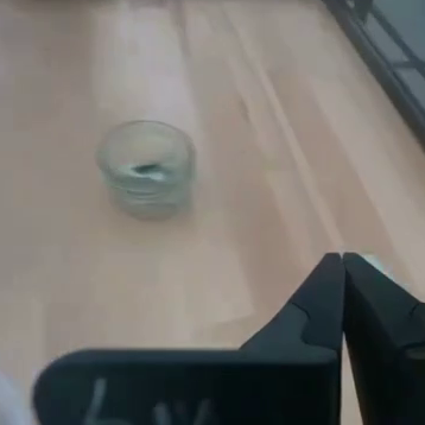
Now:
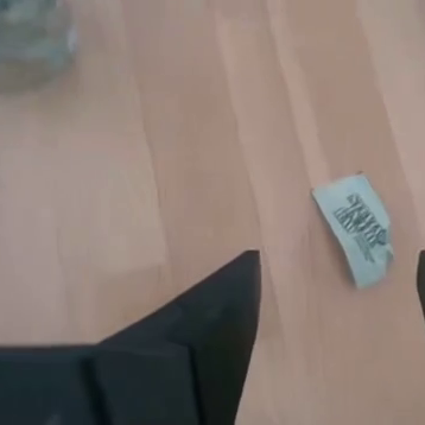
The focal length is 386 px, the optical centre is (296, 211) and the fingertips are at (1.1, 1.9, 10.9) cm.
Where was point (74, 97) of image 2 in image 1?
[189, 223]
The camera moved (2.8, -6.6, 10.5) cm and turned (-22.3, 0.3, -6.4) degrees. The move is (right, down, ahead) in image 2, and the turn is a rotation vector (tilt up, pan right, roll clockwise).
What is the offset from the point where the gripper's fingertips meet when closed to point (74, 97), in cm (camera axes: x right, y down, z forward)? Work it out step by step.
Match in image 1: (189, 223)
Lens distortion: small
Without the rotation = (189, 223) rotated by (22.3, -0.3, 6.4) degrees = (187, 53)
Shift in x = 187 − 74 = 113 px
Pixels from centre = 187 − 296 = -109 px
Depth = (focal length × move right − pixels from centre × move ahead) ÷ shift = (386 × 2.8 − (-109) × 10.5) ÷ 113 = (1080.8 − (-1144.5)) ÷ 113 = 2225.3 ÷ 113 = 19.7 cm
Right of the camera = (x − centre x) × depth ÷ focal length = (74 − 296) × 19.7 ÷ 386 = -11.3 cm
Down from the camera = (y − centre y) × depth ÷ focal length = (97 − 211) × 19.7 ÷ 386 = -5.8 cm
Offset = (right, down, depth) − fingertips = (-11.3, -5.8, 19.7) − (1.1, 1.9, 10.9) = (-12.4, -7.7, 8.8) cm
If I closed now, would that point be between the fingertips? no
